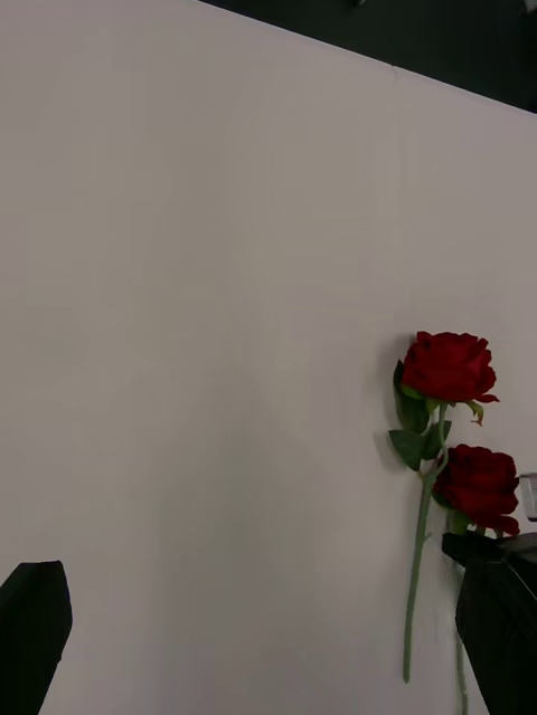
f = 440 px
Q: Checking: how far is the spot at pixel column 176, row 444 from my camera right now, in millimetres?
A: 332
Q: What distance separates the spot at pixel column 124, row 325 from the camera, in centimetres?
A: 31.8
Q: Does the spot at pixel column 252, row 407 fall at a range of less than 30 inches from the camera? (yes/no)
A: Yes
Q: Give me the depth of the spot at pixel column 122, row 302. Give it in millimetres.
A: 317
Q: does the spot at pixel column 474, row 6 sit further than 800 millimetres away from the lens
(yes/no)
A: Yes
